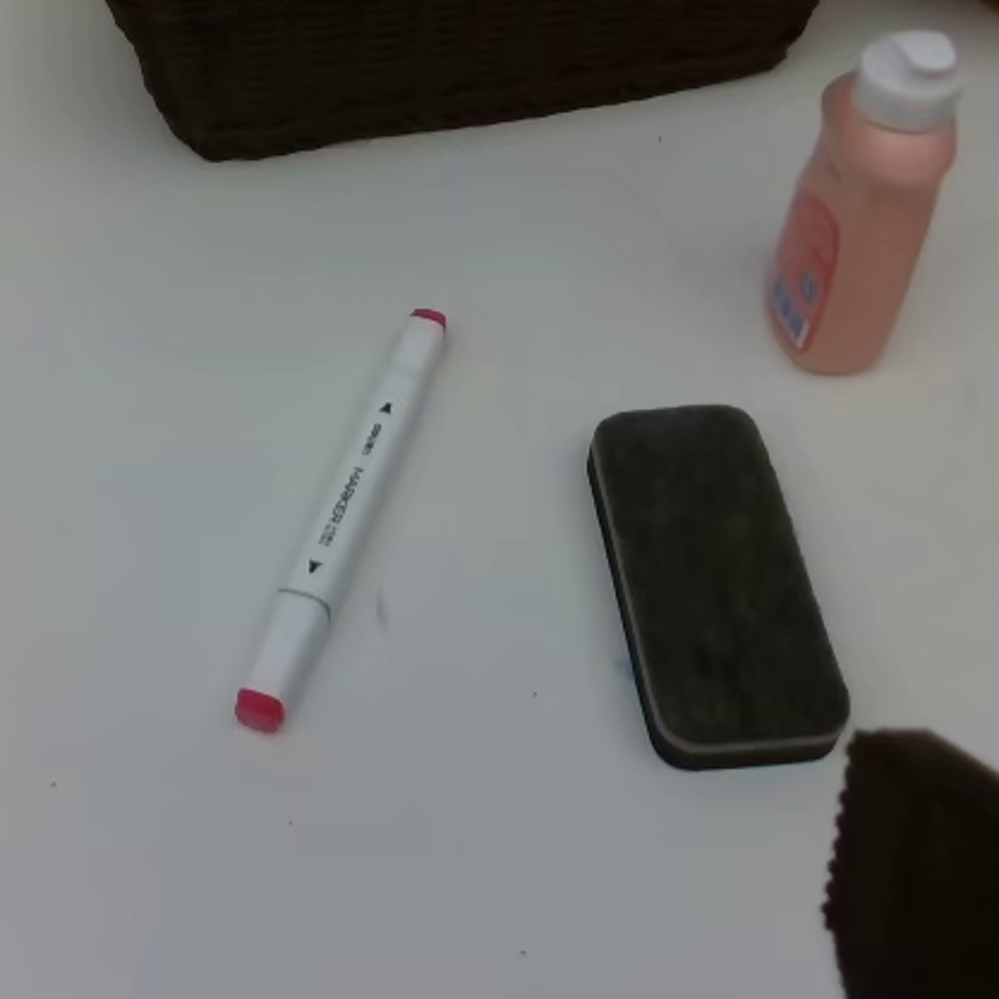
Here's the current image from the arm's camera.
A gripper closing on the pink bottle seen at (x=854, y=233) needs an opening of about 39 millimeters.
In this image, the depth of the pink bottle seen at (x=854, y=233) is roughly 436 millimeters.
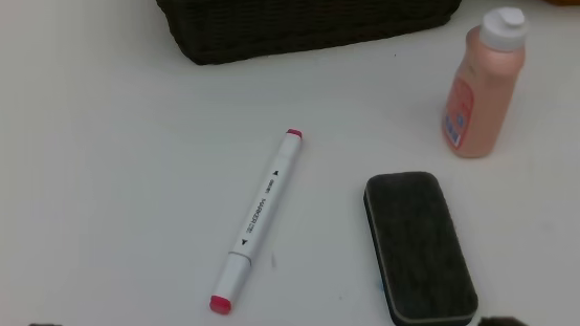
A gripper closing on the pink plastic bottle seen at (x=476, y=109) needs an opening of about 40 millimeters.
In this image, the depth of the pink plastic bottle seen at (x=476, y=109) is roughly 425 millimeters.
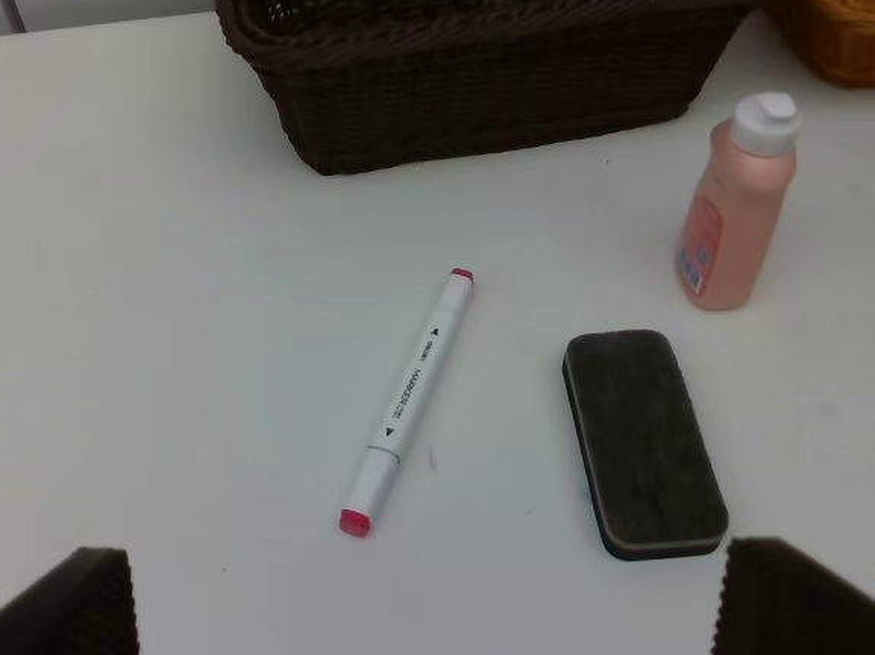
In this image, the depth of the dark basket seen at (x=384, y=72) is roughly 485 millimeters.
